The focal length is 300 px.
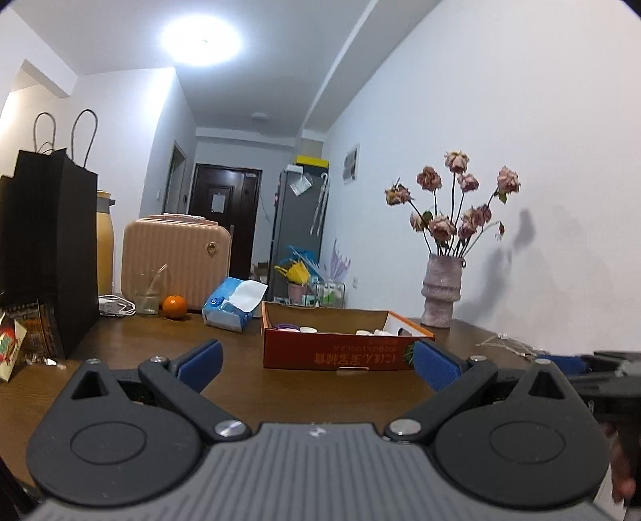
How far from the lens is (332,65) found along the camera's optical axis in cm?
240.5

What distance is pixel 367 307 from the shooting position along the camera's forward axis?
2.09 meters

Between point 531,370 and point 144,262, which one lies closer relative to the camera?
point 531,370

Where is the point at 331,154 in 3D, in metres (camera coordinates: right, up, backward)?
(0.157, 1.385, -3.484)

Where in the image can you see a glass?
(146, 294)

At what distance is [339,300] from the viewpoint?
8.114ft

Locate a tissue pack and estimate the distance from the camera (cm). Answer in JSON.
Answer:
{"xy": [234, 304], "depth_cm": 63.7}

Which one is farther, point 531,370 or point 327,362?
point 327,362

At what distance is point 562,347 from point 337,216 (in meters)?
2.56

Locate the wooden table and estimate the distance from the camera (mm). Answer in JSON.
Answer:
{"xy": [240, 384], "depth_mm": 414}

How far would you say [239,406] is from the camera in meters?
0.35

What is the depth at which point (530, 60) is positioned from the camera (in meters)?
0.68

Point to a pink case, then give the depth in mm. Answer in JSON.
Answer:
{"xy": [176, 260], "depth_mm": 724}

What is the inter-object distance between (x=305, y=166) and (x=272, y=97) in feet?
3.33

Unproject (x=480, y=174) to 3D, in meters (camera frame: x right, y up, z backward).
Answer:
(0.654, 0.376, -1.041)

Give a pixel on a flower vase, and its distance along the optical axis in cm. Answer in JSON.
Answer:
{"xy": [441, 292], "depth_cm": 91.1}

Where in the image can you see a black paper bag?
(48, 248)

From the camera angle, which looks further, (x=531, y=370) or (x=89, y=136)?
(x=89, y=136)

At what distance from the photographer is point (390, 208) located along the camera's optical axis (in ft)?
6.11

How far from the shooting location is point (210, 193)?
4.81m

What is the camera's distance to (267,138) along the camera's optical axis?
4708 mm

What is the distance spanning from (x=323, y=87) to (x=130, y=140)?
82.75 inches

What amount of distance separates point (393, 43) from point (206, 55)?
6.000 feet
